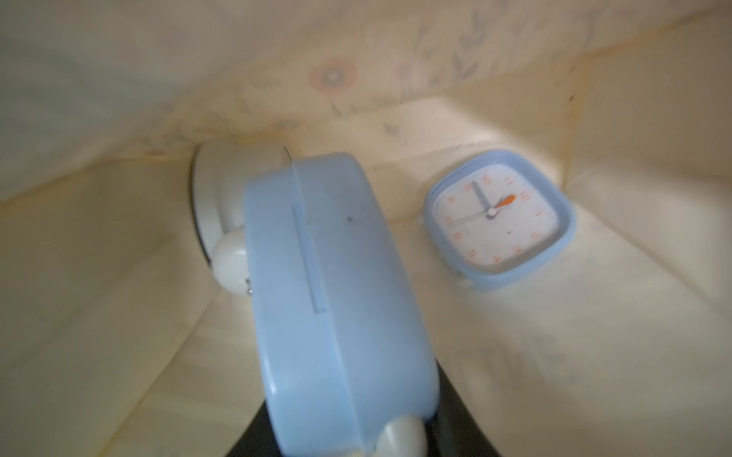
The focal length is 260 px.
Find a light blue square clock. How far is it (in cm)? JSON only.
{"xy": [499, 216], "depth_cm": 20.3}
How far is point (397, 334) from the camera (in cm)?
6.0
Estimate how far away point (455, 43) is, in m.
0.162
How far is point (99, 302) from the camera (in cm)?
14.1
